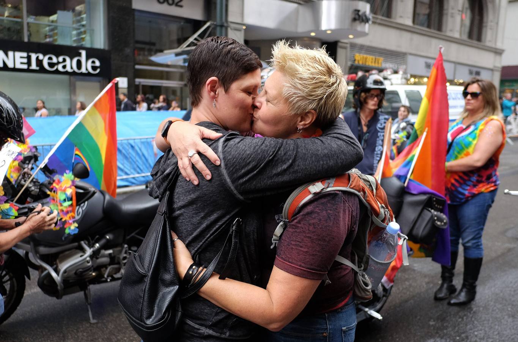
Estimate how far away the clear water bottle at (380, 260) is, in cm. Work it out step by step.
Opposite edges: (394, 221), (371, 290)
Physical span ≈ 27.6 cm
Span in pixels = √((394 − 371)² + (290 − 221)²) = 73 px
Focal length ≈ 450 px
Depth = focal length × physical span ÷ span in pixels = 450 × 27.6 ÷ 73 = 170.1 cm
